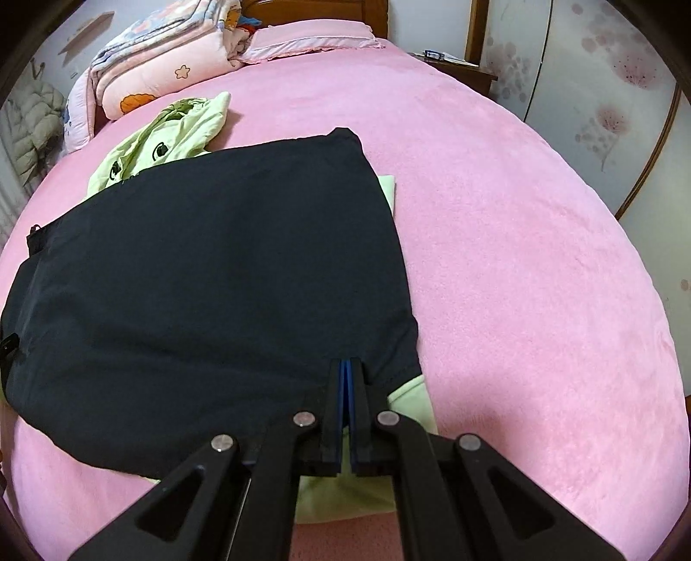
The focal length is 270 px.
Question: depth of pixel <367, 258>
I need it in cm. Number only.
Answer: 15.9

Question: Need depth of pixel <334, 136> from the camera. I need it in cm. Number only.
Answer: 22.2

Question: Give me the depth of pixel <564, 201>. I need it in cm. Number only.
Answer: 21.2

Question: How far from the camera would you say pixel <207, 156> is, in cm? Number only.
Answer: 21.7

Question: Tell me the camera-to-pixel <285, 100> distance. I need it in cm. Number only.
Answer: 36.4

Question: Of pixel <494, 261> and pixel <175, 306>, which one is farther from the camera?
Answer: pixel <494, 261>

